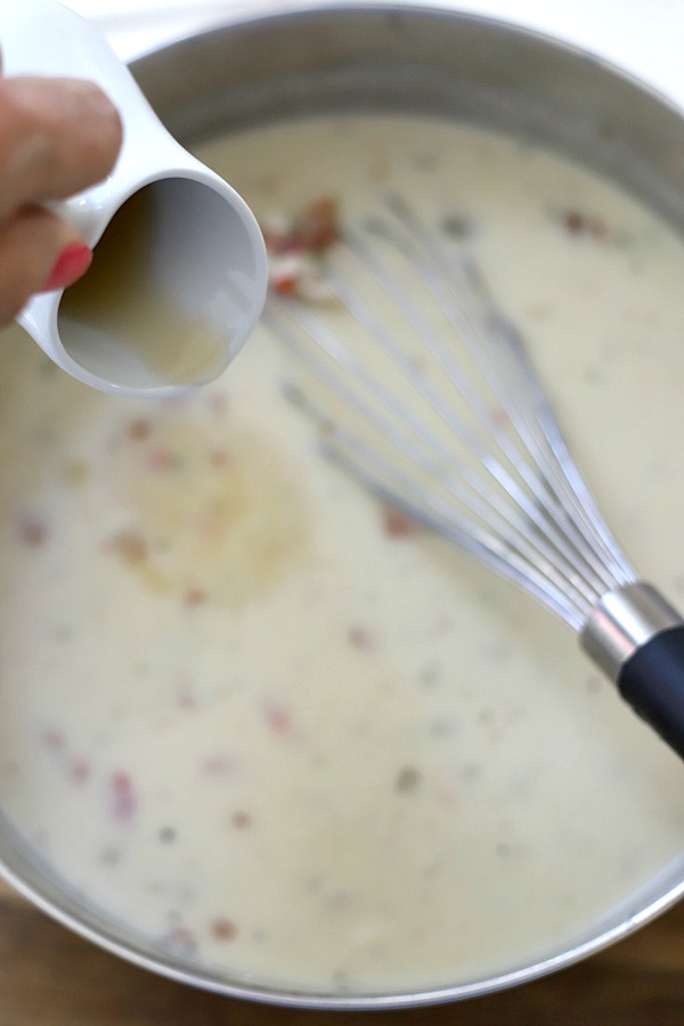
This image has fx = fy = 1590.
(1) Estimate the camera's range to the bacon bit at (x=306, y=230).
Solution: That's 447 mm.
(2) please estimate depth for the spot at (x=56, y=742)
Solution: The camera is 406 mm from the spot at (x=56, y=742).
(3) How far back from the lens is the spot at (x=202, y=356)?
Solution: Roughly 350 mm from the viewpoint.
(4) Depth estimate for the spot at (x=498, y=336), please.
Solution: Close to 434 mm.
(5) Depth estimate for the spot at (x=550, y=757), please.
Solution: That's 400 mm.
